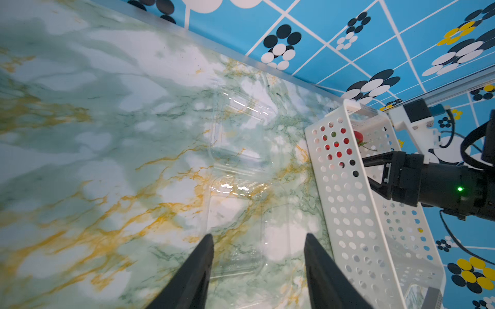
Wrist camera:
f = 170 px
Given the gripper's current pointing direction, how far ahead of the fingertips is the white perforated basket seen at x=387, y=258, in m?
0.064
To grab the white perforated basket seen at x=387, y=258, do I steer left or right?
right
